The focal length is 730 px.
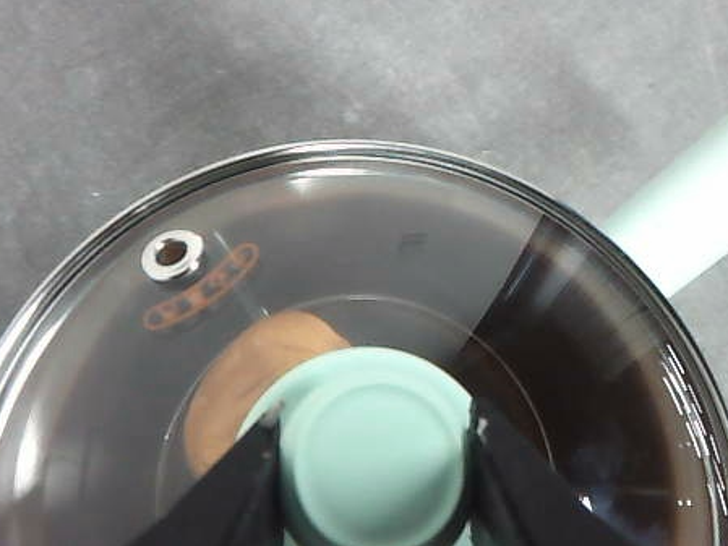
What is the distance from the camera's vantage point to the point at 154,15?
0.341m

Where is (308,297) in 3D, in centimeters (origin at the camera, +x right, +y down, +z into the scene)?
(-1.3, 0.6, 16.8)

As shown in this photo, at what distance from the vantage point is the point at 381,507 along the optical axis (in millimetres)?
103

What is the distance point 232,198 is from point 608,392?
9.3 cm

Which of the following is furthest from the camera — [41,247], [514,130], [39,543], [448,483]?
[514,130]

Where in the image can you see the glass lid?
[333, 238]

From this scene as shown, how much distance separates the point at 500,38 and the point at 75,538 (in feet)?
0.925

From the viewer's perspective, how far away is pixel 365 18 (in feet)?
1.130

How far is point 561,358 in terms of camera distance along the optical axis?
166mm

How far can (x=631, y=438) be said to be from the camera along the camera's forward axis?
0.514ft

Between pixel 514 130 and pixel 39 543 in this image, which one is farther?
pixel 514 130

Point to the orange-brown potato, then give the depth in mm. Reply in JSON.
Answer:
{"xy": [242, 376], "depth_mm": 160}

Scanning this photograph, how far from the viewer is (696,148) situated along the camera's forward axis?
0.211 metres

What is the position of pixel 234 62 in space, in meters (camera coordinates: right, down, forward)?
(-0.059, -0.097, 0.336)

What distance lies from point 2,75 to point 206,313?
232 mm

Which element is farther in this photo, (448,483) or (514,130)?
(514,130)

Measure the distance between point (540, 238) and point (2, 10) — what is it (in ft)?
0.959

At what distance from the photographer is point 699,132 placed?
0.334 metres

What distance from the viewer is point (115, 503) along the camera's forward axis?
15.3 centimetres
